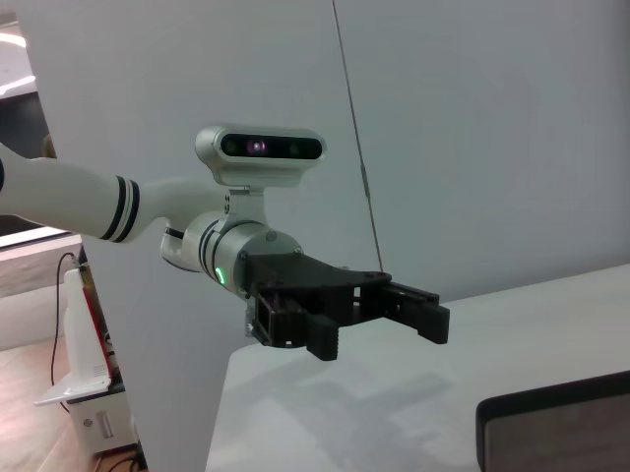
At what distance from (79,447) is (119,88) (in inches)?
69.06

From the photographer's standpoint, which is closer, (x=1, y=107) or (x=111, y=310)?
(x=111, y=310)

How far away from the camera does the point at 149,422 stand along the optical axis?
86.5cm

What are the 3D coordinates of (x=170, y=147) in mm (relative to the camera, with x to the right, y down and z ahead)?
(-197, -118, 780)

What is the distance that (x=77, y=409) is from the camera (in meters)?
2.089

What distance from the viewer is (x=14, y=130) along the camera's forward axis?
3142 mm

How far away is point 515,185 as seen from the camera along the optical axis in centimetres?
80.7

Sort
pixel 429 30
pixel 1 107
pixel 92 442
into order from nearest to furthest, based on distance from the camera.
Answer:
pixel 429 30
pixel 92 442
pixel 1 107

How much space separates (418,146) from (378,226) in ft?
0.394

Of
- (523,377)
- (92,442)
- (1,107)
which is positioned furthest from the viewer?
(1,107)

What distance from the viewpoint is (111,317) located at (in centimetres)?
83.1

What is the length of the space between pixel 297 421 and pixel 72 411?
1.789m

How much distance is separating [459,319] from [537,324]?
3.89 inches

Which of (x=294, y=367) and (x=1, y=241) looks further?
(x=1, y=241)

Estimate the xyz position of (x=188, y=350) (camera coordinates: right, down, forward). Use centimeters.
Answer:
(-18.7, 15.9, 84.2)

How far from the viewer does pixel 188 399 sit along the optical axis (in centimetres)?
85.8

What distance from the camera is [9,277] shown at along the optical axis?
11.798 ft

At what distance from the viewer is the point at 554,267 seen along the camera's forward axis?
0.834m

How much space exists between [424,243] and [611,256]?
0.262 m

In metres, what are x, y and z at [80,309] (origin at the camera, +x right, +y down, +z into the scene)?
(-0.833, 0.248, 2.073)

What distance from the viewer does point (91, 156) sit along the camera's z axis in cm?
77.9

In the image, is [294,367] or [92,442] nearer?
[294,367]

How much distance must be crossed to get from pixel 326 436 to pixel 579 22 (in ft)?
1.971
